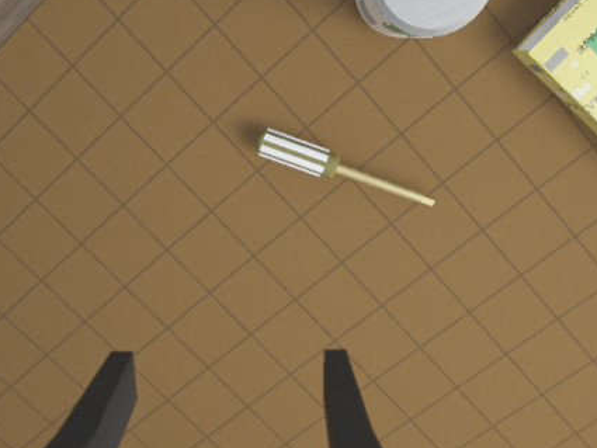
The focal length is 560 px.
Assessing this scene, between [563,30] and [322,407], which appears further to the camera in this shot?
[322,407]

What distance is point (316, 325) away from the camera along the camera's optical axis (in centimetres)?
48.7

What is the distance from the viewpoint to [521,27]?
40.3 centimetres

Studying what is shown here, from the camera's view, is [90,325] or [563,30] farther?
[90,325]

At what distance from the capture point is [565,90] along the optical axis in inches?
15.28

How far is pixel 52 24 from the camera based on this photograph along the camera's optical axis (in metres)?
0.413

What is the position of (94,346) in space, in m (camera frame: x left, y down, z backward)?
(0.183, 0.109, -0.501)

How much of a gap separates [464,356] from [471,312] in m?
0.042

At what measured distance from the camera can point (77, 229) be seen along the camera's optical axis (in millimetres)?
466

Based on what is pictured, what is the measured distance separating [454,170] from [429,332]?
143 millimetres

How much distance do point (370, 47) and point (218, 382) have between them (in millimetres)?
318

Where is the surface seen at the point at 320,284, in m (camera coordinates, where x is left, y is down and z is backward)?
(-0.019, 0.051, -0.475)

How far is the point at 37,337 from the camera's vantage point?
50.1cm

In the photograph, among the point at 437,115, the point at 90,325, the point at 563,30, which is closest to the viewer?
the point at 563,30

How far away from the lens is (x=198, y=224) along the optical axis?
461 mm

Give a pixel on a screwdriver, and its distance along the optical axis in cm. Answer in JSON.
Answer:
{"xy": [325, 163], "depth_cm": 42.0}

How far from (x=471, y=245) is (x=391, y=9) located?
23.3cm

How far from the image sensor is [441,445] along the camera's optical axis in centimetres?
52.2
